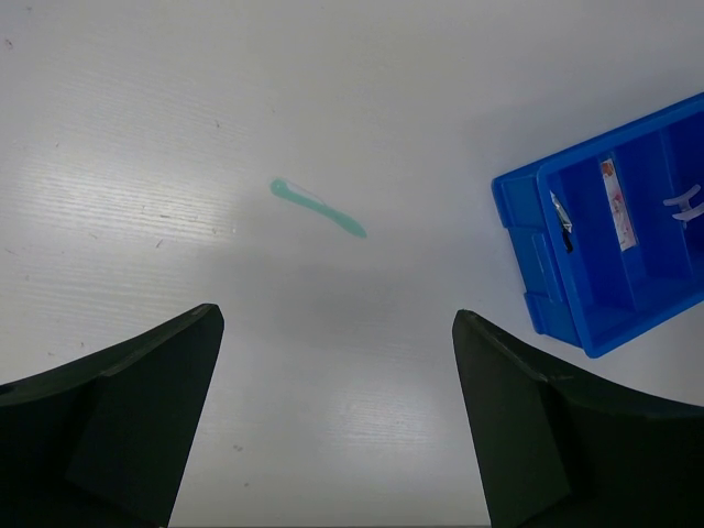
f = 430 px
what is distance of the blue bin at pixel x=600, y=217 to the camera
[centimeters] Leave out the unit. 46.0
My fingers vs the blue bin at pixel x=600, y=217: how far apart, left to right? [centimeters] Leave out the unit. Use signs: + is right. 27.0
